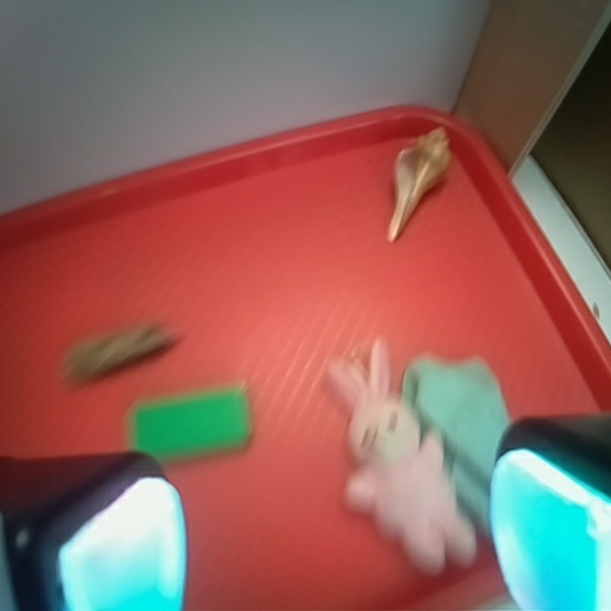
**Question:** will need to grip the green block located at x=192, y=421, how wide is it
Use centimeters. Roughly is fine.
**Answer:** ~4 centimeters

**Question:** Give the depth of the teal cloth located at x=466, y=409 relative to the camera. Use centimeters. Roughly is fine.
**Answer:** ~22 centimeters

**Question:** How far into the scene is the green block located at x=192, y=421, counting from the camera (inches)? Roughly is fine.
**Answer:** ~9 inches

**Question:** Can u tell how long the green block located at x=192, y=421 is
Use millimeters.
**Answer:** ~69 millimeters

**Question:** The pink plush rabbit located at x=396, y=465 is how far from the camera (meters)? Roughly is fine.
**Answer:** ~0.21 meters

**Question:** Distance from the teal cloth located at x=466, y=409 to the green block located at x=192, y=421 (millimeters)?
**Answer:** ~149 millimeters

